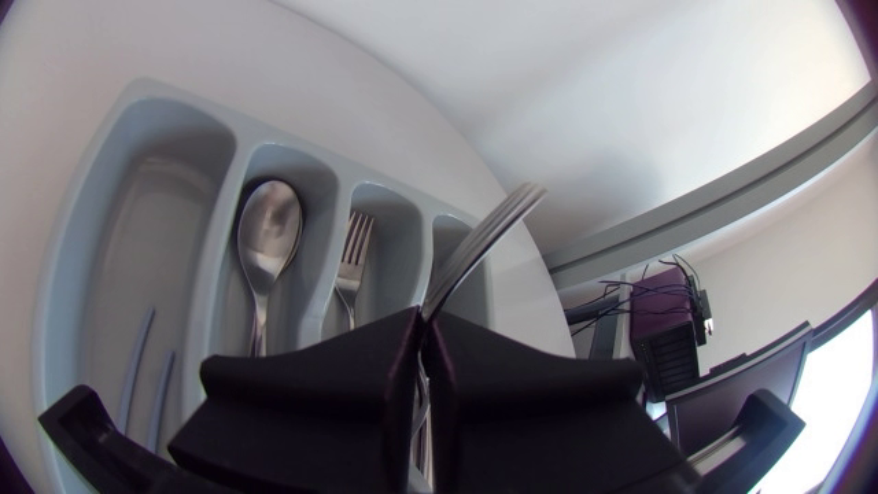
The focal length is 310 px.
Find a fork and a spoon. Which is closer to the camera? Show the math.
Fork: at (349, 279), depth ≈ 21.6 cm
Spoon: at (269, 224), depth ≈ 17.3 cm
Compare the depths: 17.3 < 21.6
Closer: spoon
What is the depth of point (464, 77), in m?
0.418
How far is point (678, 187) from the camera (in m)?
0.636
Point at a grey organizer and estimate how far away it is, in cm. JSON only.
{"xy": [187, 172], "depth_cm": 15.5}
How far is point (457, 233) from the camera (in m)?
0.255
